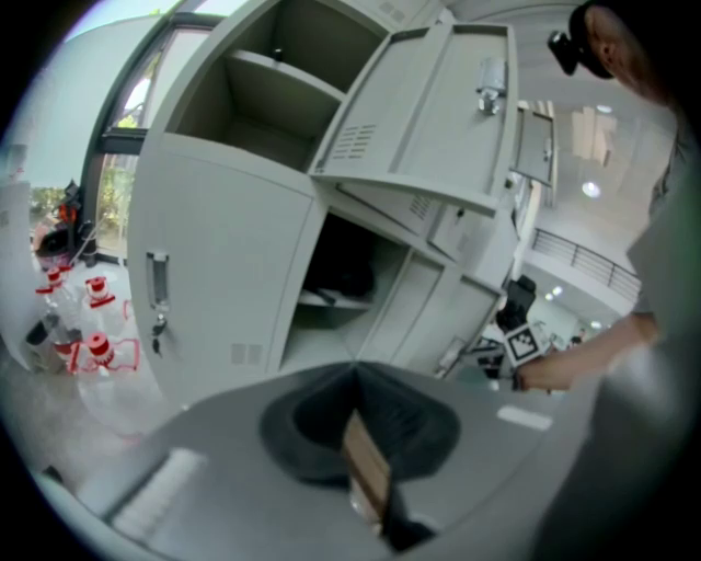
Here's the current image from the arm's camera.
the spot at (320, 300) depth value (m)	0.409
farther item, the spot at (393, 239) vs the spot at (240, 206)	spot at (393, 239)
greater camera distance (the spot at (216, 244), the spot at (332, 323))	spot at (332, 323)
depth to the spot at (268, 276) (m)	0.274
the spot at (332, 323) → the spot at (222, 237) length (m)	0.556
